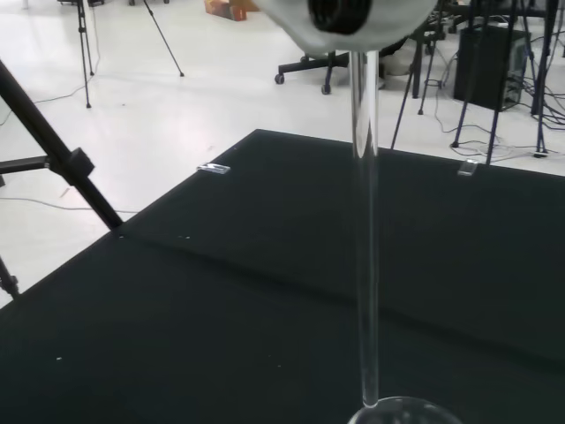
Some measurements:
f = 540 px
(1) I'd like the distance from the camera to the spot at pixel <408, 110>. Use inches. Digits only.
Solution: 111.6
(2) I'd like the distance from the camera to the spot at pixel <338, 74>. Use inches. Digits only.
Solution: 132.8
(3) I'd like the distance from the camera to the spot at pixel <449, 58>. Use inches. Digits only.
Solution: 138.6
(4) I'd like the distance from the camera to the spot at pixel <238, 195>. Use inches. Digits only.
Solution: 27.8
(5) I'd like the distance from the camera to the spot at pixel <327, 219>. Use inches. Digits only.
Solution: 25.4
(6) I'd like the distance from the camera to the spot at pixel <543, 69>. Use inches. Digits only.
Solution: 95.9
